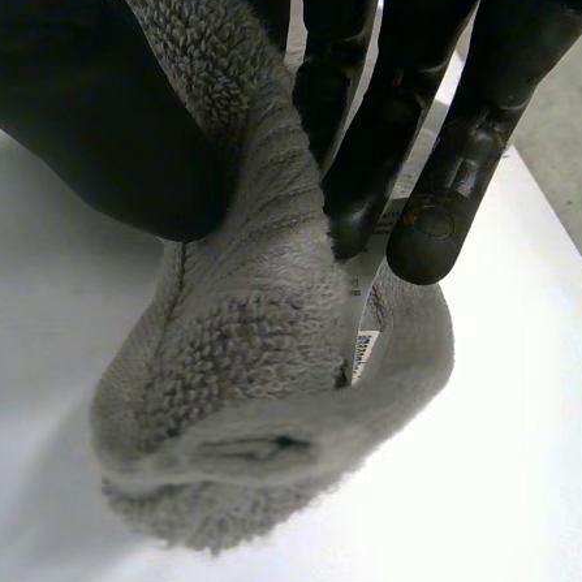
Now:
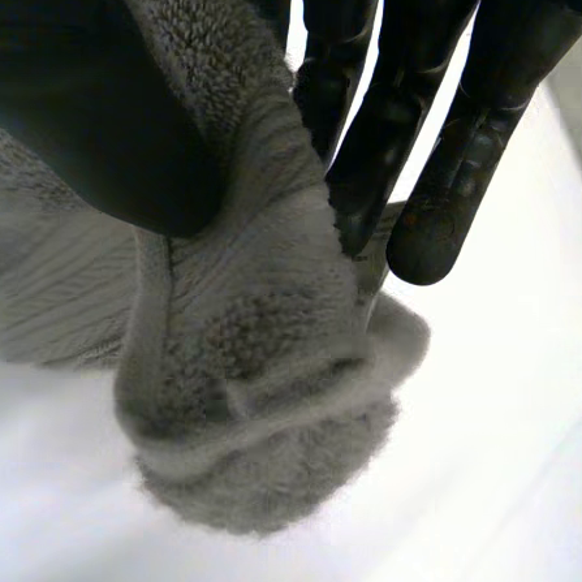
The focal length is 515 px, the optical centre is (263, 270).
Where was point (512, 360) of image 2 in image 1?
[537, 349]
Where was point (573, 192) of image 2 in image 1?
[523, 179]
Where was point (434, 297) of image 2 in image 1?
[457, 286]
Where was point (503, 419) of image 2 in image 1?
[552, 417]
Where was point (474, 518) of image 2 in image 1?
[567, 544]
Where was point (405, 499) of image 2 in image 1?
[503, 538]
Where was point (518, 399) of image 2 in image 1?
[555, 391]
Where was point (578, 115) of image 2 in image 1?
hidden
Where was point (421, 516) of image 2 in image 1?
[523, 556]
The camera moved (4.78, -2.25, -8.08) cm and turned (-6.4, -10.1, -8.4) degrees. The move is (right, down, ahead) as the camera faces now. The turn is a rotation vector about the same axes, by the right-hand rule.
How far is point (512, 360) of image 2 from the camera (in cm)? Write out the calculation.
In image 1: (537, 349)
Lens distortion: small
Corrected for the turn = (537, 349) rotated by (6.4, 10.1, 8.4) degrees = (648, 347)
Disparity in x = 648 - 512 = 136 px
Pixels from centre = 648 - 263 = 385 px
Depth = (focal length * move right - pixels from centre * move ahead) / disparity = (515 * 4.78 - 385 * (-8.08)) / 136 = (2461.7 - (-3110.8)) / 136 = 5572.5 / 136 = 41.0 cm
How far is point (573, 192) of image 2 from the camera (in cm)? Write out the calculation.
In image 1: (523, 179)
Lens distortion: small
Corrected for the turn = (523, 179) rotated by (6.4, 10.1, 8.4) degrees = (675, 156)
Disparity in x = 675 - 573 = 102 px
Pixels from centre = 675 - 263 = 412 px
Depth = (focal length * move right - pixels from centre * move ahead) / disparity = (515 * 4.78 - 412 * (-8.08)) / 102 = (2461.7 - (-3328.96)) / 102 = 5790.66 / 102 = 56.8 cm
